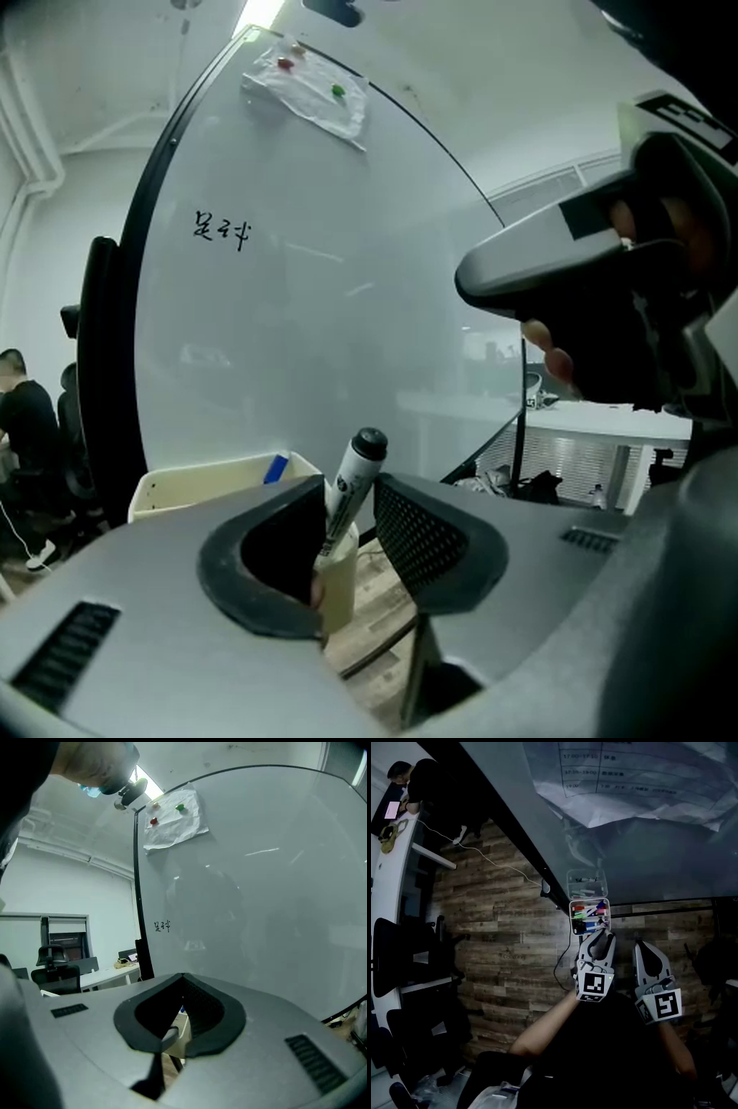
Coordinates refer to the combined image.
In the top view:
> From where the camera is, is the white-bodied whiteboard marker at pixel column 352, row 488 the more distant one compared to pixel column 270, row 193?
Nope
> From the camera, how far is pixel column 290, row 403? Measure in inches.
Approx. 7 inches
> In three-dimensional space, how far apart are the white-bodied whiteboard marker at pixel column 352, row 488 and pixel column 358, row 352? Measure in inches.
Approx. 6 inches
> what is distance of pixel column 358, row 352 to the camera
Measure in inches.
Approx. 9 inches
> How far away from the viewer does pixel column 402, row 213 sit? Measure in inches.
Approx. 12 inches
